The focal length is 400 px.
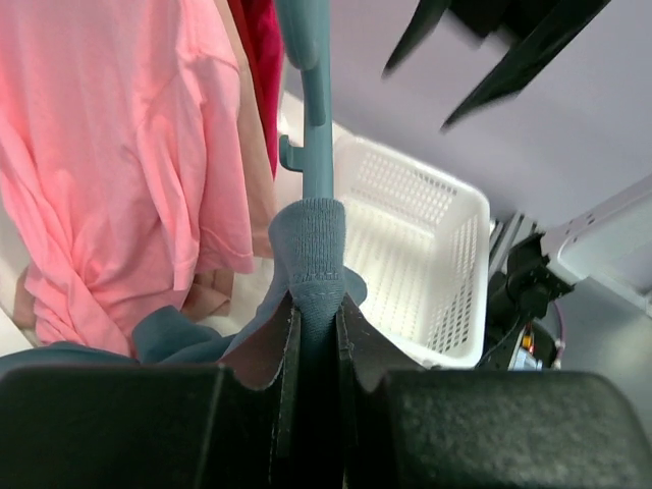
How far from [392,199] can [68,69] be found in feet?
1.607

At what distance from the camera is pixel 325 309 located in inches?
4.44

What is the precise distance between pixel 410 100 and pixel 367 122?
118mm

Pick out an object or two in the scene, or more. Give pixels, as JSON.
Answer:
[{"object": "teal hanger", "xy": [317, 102]}]

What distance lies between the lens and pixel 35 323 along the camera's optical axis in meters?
0.420

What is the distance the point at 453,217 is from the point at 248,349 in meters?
0.625

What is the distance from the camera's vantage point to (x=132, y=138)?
31.8 cm

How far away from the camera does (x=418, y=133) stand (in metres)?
0.863

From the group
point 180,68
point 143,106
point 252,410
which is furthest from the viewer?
point 143,106

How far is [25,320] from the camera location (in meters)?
0.416

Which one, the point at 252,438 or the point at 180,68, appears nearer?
the point at 252,438

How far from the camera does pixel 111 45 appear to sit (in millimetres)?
307

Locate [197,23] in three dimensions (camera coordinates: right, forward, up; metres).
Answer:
(-0.083, 0.252, 0.144)

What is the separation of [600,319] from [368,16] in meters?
0.716

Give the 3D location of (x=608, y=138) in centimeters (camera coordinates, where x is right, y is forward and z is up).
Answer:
(48.5, 67.7, 19.0)

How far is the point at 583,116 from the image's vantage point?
68.1cm

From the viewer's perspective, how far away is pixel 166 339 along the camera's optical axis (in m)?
0.377

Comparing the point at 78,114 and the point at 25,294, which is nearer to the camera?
the point at 78,114
